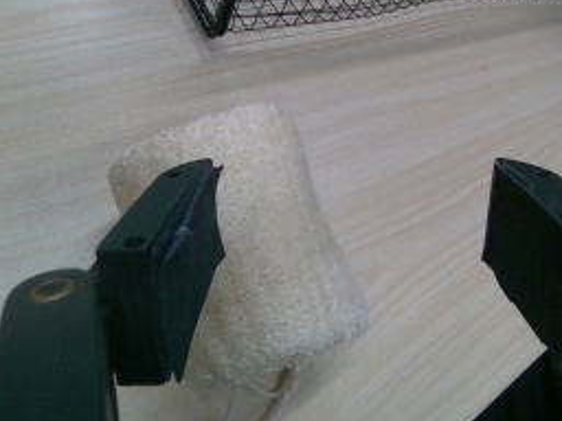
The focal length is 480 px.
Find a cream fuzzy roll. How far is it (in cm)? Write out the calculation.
Pixel: (286, 303)
Opposite edges: (190, 123), (285, 366)
Span in pixels = sqrt((285 - 190)^2 + (366 - 123)^2) = 261 px
Physical span ≈ 7.4 cm
Depth = focal length * physical span / span in pixels = 480 * 7.4 / 261 = 13.6 cm
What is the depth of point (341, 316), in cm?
13.8
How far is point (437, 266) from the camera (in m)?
0.23
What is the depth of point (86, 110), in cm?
20.1
